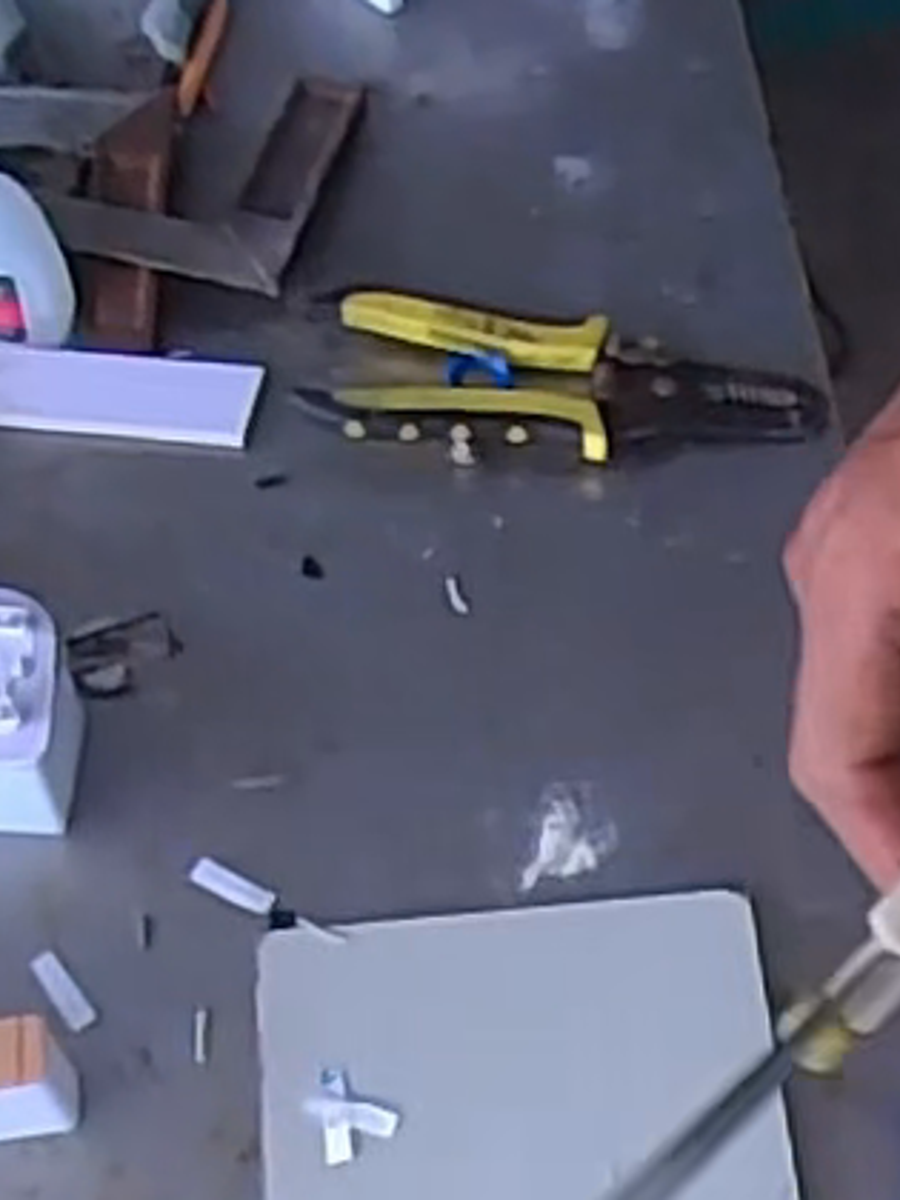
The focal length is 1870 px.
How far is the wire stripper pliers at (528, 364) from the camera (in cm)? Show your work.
Opposite edges: (343, 327), (820, 391)
Physical size across the view ~ 16.1 cm
Size in pixels = sqrt((820 - 343)**2 + (391 - 327)**2) = 481 px
Distance from the camera = focal length * physical size / size in pixels = 1870 * 16.1 / 481 = 62.6 cm
